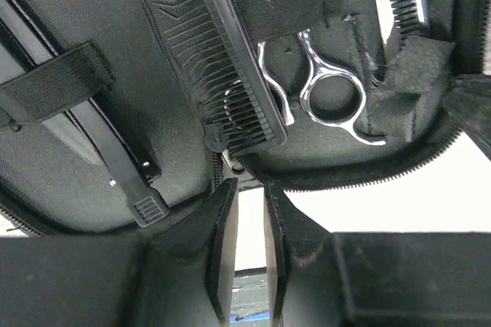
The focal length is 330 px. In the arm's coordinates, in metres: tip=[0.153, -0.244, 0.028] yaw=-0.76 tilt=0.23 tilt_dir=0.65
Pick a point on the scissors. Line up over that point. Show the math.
Scissors: pixel (322, 71)
Where the gripper would land: (247, 166)
Gap right in the image ≈ 0.028 m
Gap up in the image ≈ 0.055 m
Image right, in the arm's axes = (cos(yaw), sin(yaw)) = (cos(-0.76), sin(-0.76)) = (0.725, -0.689)
Image up, in the arm's axes = (-sin(yaw), cos(yaw)) = (0.689, 0.725)
Move = gap right × image right + gap up × image up = 0.028 × (0.725, -0.689) + 0.055 × (0.689, 0.725) = (0.058, 0.021) m
New position = tip + move = (0.153, -0.244) + (0.058, 0.021) = (0.211, -0.223) m
Length of the move = √(0.058² + 0.021²) = 0.062 m
Lined up already (within 0.02 m)? 0.062 ≥ 0.02, so no
